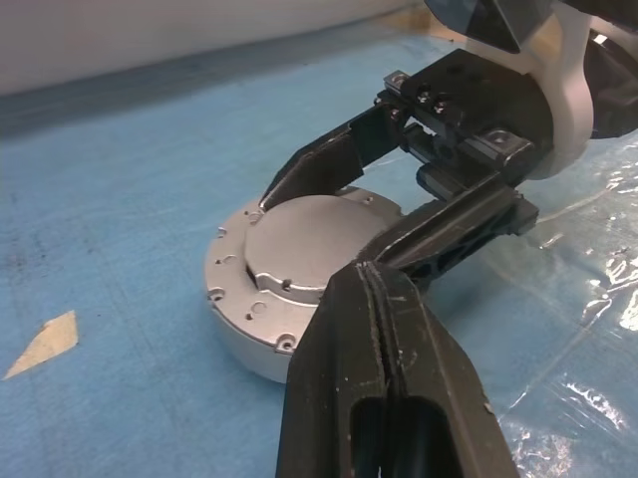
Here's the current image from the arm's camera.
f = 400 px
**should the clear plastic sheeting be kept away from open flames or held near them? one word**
away

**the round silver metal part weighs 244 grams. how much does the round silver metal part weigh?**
244 grams

**ok so point <242, 342> and point <111, 370>, which one is further away from the camera in this shot**
point <111, 370>

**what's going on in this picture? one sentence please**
a black two-fingered robot gripper is reaching around a round silver metal part on a blue surface, with another black gripper in the foreground and clear plastic sheeting on the right.

